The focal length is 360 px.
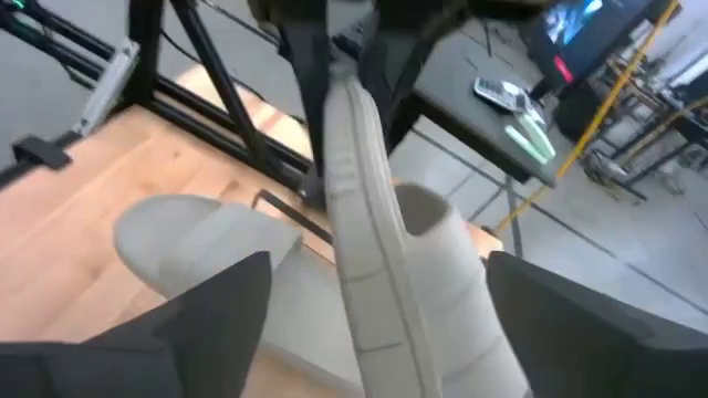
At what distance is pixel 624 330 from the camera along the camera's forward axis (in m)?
0.062

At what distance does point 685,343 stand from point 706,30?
5969mm

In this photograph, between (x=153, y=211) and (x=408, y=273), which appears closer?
(x=408, y=273)

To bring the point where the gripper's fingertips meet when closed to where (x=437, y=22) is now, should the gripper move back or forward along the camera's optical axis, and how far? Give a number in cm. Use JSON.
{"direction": "forward", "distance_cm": 3.0}

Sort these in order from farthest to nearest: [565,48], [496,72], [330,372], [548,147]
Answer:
[496,72]
[548,147]
[565,48]
[330,372]

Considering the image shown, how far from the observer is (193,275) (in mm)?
264

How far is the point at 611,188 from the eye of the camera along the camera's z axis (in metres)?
4.167

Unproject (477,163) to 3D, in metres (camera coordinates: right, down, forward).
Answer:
(1.067, -0.331, 3.032)

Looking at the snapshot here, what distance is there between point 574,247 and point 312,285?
320.9 cm

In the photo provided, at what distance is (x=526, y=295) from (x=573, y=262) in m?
3.182

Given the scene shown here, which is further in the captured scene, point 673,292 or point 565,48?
point 673,292

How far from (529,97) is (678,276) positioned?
372.4 cm

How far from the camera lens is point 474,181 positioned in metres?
2.820

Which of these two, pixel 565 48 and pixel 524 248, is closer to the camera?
pixel 565 48

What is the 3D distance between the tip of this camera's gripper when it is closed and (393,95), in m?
0.066

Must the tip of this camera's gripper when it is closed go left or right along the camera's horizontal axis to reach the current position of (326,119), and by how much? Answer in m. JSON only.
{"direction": "left", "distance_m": 0.019}

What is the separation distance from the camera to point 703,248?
4.165 metres

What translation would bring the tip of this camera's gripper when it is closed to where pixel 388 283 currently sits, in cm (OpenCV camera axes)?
(0.1, 0.6, 0.1)

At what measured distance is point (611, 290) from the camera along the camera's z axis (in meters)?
2.735

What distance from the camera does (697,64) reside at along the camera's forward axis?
13.324 feet

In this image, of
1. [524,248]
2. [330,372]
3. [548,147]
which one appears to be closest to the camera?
[330,372]

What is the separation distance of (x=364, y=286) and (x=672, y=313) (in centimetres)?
395.3

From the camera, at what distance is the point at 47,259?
39.3cm

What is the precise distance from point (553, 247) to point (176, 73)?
9.464ft

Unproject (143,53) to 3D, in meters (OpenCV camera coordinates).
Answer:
(-0.311, -0.222, 0.529)

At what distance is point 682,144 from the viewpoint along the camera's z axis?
3.872 meters

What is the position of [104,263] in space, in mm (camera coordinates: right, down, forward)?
(-291, 73, 417)
